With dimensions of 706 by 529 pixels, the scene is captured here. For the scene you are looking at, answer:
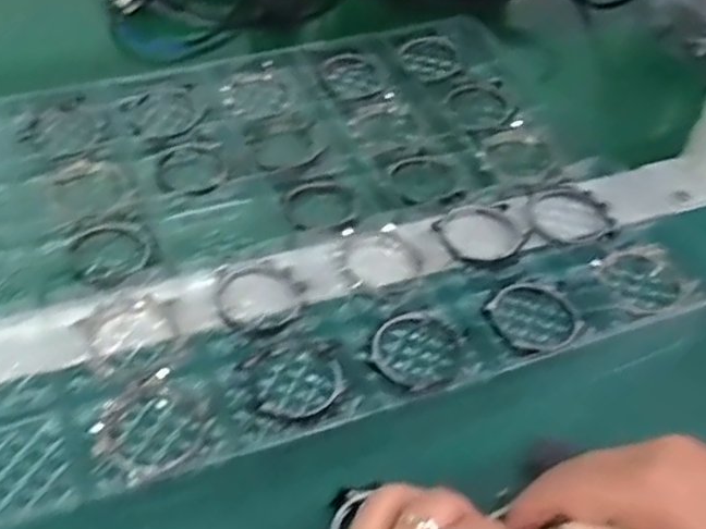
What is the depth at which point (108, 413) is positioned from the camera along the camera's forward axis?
355mm

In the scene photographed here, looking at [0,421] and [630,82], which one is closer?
[0,421]

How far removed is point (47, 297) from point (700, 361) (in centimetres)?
38.6

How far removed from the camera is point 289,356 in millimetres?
395

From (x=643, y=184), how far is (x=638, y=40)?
8.67 inches

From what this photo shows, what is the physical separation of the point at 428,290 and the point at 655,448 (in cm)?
15.3

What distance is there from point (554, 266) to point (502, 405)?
92 millimetres

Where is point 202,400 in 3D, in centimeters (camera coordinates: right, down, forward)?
(-7.4, 6.6, 36.9)

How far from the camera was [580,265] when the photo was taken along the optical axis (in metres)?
0.455

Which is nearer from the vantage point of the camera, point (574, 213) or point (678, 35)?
point (574, 213)

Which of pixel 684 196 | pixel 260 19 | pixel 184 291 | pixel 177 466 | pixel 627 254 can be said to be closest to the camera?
pixel 177 466

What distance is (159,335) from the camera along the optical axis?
0.393m

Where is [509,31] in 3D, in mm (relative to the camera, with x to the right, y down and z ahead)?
(142, -214, 726)

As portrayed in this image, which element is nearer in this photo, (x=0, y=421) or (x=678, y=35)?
(x=0, y=421)

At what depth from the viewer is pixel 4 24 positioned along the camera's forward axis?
695mm

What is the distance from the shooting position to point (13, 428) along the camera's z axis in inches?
13.75

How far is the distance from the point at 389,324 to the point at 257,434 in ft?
0.313

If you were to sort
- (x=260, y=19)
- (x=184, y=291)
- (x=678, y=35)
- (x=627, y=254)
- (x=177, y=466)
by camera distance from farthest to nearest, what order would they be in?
(x=678, y=35) → (x=260, y=19) → (x=627, y=254) → (x=184, y=291) → (x=177, y=466)

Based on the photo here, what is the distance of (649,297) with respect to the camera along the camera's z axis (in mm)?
456

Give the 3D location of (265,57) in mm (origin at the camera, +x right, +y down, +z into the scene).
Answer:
(-66, -154, 570)

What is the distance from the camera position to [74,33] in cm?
70.4

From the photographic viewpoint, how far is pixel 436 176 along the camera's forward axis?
50.4 cm

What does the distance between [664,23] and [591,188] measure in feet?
0.816
